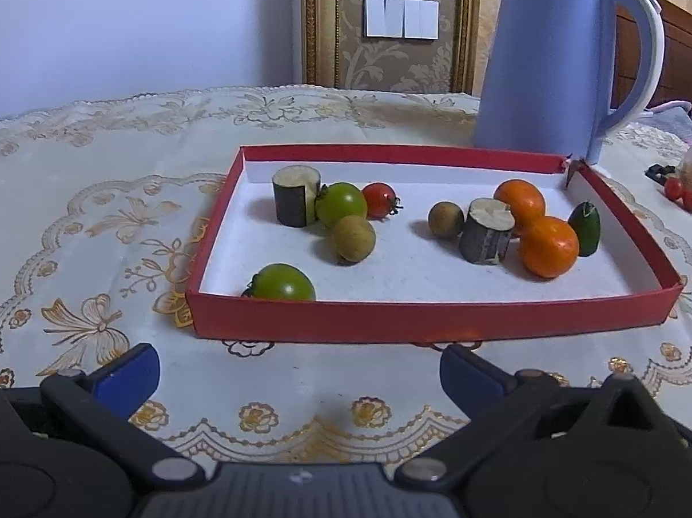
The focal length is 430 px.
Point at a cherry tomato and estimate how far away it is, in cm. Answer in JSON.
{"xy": [384, 203], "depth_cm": 30.9}
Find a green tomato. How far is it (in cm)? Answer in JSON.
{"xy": [339, 200], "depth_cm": 28.9}
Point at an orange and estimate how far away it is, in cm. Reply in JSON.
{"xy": [548, 247], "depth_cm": 24.8}
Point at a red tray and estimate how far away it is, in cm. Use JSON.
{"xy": [415, 290], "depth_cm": 25.6}
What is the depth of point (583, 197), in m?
0.33
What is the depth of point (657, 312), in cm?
20.6
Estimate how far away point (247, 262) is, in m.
0.28
